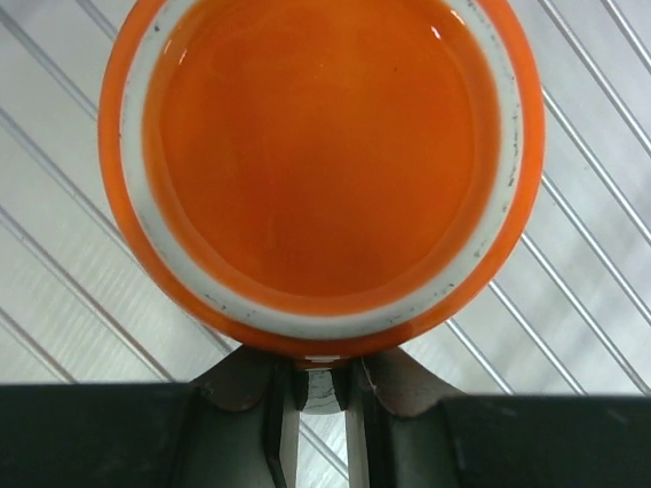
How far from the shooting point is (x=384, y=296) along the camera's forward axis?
0.281ft

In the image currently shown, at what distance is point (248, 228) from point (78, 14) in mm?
126

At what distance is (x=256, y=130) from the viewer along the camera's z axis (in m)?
0.090

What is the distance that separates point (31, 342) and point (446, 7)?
172 mm

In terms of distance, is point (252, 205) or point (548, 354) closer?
point (252, 205)

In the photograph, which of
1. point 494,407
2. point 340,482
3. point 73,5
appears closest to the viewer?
point 494,407

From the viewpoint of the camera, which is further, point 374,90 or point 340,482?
point 340,482

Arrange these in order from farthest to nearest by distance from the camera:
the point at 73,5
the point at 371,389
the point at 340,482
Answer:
the point at 340,482, the point at 73,5, the point at 371,389

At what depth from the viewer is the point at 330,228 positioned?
0.298ft

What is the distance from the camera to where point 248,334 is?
0.285 feet

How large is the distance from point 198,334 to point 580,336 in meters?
0.162

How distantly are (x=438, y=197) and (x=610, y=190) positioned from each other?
0.146 meters

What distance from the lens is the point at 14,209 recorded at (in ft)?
0.520

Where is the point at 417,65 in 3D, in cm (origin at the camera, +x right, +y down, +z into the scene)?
(1.8, -3.5, 8.7)

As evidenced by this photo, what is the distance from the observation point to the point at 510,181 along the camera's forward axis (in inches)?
3.24

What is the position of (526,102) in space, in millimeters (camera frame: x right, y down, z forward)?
(37, -26, 82)

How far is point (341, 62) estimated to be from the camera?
0.089m

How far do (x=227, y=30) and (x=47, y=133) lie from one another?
0.108 m

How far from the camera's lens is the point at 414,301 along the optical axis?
0.274ft

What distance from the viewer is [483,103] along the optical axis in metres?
0.084

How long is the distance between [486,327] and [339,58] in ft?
0.457

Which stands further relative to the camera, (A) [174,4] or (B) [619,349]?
(B) [619,349]

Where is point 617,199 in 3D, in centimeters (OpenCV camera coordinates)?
(12.7, -1.9, 19.4)
